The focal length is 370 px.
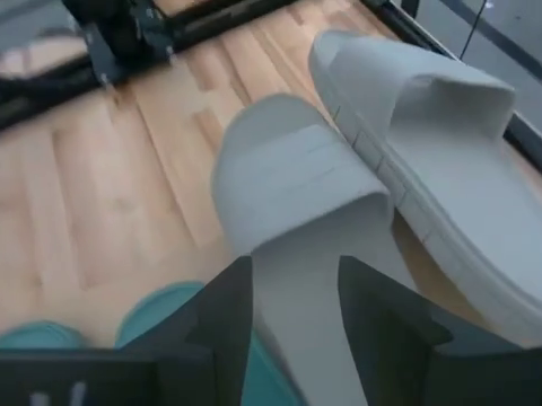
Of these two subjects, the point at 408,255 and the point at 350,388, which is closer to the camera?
the point at 350,388

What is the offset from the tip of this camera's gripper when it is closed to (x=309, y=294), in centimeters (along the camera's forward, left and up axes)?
(11.1, -1.4, -3.6)

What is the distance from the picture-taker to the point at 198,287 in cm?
21.5

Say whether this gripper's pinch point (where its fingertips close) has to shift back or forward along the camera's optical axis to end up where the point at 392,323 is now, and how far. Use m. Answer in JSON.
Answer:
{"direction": "back", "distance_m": 0.037}

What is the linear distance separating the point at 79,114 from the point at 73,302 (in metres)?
0.39

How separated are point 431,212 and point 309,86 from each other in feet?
1.20

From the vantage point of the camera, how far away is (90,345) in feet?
0.76

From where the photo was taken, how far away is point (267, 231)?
0.636ft

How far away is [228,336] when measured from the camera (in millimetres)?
64

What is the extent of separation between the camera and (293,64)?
1.782ft

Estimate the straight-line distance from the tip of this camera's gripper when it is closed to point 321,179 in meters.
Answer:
0.10

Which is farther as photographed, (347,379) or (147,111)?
(147,111)

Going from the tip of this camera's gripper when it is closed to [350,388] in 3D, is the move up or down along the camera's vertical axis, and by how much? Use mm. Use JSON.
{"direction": "down", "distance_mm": 88}

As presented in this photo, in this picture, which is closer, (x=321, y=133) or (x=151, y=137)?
(x=321, y=133)

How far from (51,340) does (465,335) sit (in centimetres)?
24.5

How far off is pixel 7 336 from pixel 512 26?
2.16 m

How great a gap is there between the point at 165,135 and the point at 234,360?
1.567 ft

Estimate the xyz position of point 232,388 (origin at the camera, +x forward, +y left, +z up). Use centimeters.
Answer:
(7.2, 0.8, -3.7)

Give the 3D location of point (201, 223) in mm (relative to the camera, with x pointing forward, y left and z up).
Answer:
(440, 84, -25)

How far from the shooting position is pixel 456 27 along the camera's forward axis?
1.77 meters

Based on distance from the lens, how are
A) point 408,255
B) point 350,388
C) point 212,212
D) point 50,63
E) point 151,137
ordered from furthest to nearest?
point 50,63 > point 151,137 > point 212,212 > point 408,255 > point 350,388

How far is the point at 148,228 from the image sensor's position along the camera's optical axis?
0.45m

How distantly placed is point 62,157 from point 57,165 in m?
0.01

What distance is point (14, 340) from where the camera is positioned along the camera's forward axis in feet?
0.71

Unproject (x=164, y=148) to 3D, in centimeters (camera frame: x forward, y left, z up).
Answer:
(50.1, 14.7, 7.5)

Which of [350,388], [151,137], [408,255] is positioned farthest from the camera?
[151,137]

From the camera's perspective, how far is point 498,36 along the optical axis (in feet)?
5.61
